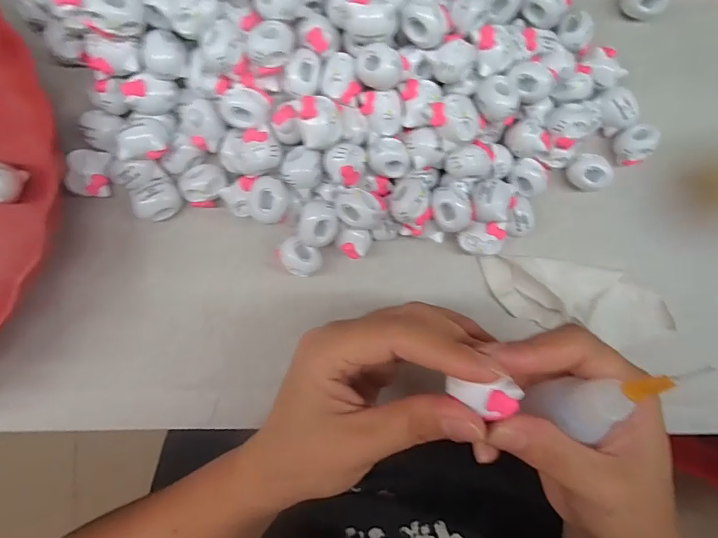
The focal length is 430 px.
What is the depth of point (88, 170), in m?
0.232
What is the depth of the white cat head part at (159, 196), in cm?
24.5
